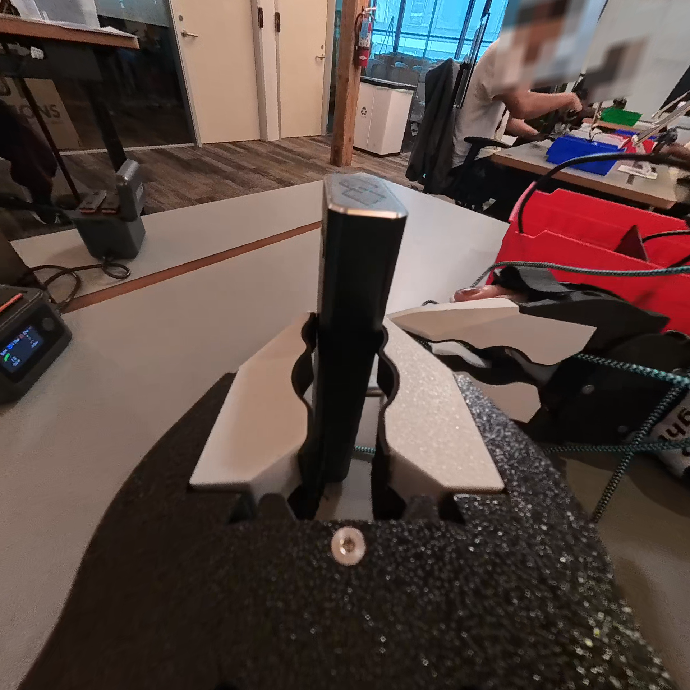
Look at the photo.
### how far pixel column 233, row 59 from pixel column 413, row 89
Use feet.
The real-world distance between pixel column 233, row 59 and pixel column 413, row 89 is approximately 7.3 ft.

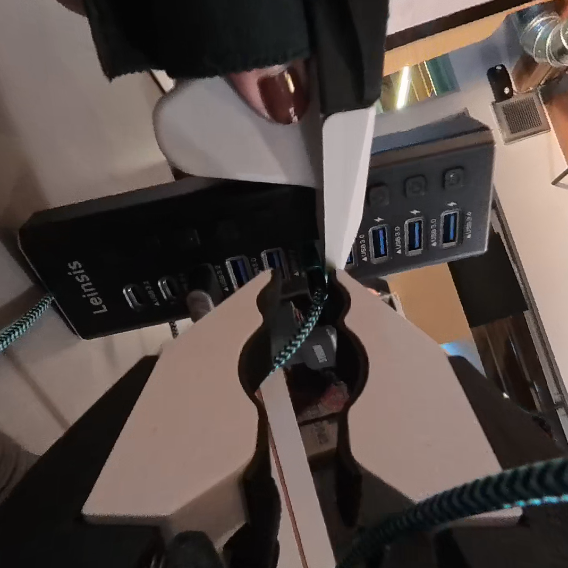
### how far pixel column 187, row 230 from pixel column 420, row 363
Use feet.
The real-world distance between pixel column 187, row 230 and pixel column 420, row 363 is approximately 0.3 ft.

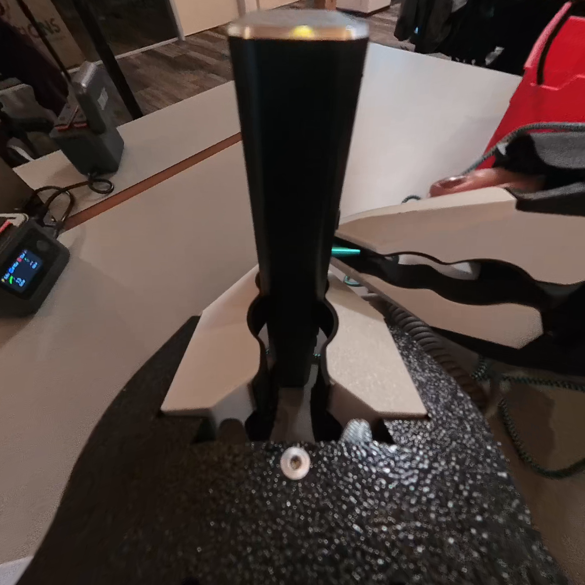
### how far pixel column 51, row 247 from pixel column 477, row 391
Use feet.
The real-world distance between pixel column 51, row 247 and pixel column 477, row 391 is approximately 1.1 ft.

